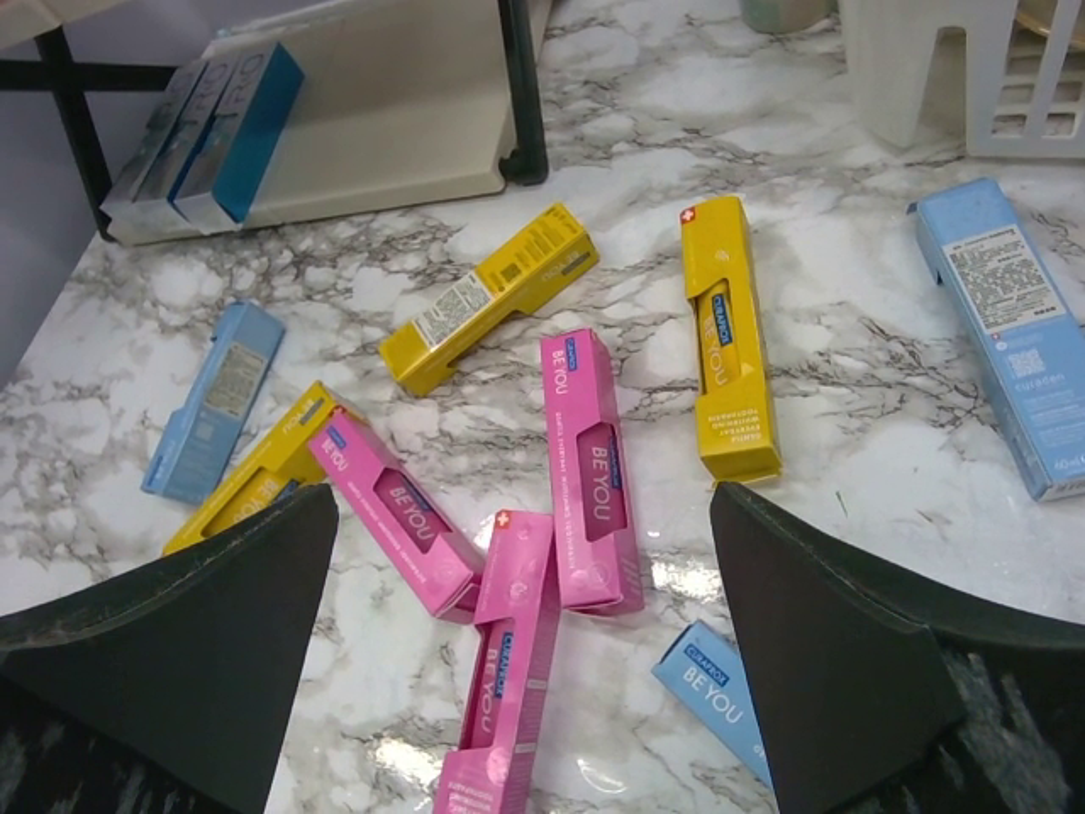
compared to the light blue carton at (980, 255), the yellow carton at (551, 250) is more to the left in this shot.
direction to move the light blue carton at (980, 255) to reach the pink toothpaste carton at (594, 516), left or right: left
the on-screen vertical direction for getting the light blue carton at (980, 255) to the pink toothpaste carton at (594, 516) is down
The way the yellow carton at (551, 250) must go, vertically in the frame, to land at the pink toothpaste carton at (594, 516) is down.
